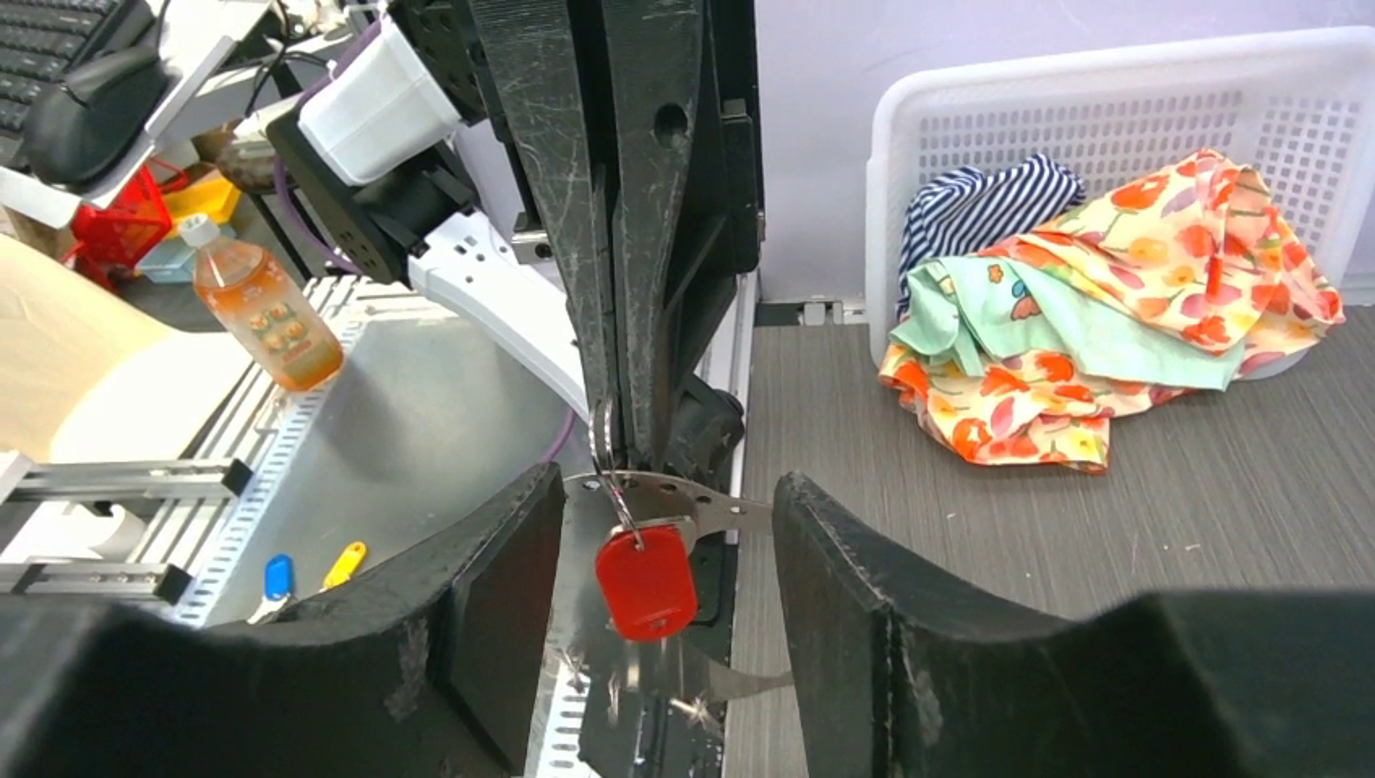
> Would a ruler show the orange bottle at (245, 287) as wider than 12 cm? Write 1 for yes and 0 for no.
0
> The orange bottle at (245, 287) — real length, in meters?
0.202 m.
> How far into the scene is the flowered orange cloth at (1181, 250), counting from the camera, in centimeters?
53.1 cm.
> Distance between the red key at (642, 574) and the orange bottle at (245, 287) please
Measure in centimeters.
67.4 cm.
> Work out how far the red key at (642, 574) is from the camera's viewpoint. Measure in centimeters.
15.9 cm.
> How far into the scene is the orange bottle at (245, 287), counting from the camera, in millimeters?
673 mm.
